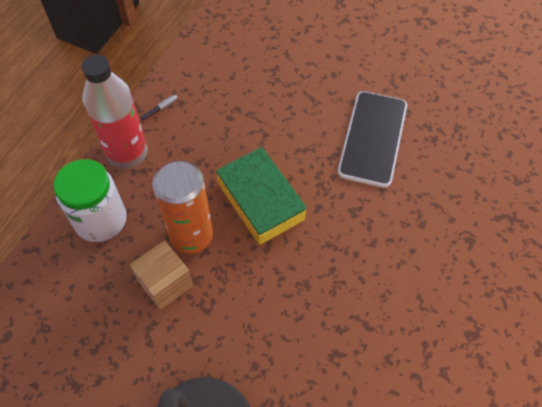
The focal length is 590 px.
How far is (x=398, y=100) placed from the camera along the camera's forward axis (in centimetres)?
82.8

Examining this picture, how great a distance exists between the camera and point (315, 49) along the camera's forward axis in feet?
2.902

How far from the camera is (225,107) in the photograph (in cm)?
83.1

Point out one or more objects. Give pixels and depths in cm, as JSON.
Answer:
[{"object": "can", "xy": [184, 206], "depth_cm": 61.3}, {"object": "jar", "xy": [90, 200], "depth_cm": 64.7}, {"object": "cube", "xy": [162, 275], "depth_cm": 65.6}, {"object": "sponge", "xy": [261, 195], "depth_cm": 72.4}]

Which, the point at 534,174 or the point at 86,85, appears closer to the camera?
the point at 86,85

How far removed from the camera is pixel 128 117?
0.703 metres

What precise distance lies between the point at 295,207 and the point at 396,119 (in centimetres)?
20.9

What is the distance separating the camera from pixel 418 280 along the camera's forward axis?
706mm

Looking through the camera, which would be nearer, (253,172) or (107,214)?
(107,214)

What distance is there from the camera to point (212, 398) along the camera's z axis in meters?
0.621

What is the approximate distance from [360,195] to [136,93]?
0.349 m

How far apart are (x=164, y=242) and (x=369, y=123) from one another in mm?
329

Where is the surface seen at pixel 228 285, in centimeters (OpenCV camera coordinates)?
(-5.1, 9.7, 70.1)

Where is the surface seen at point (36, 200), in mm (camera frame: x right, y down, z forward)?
(-711, -9, 1790)

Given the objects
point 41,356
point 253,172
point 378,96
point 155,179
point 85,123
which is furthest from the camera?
point 85,123

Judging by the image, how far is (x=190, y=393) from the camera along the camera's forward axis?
0.623m

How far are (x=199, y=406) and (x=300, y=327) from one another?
0.142 meters

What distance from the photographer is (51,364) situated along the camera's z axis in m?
0.655
